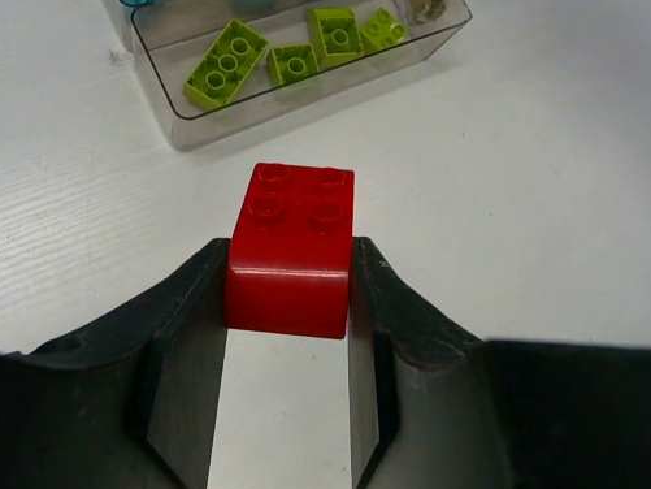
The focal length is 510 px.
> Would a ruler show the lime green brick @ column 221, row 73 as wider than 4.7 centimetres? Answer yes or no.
no
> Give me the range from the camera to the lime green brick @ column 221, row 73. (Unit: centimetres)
35.0 centimetres
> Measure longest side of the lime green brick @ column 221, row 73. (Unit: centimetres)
6.9 centimetres
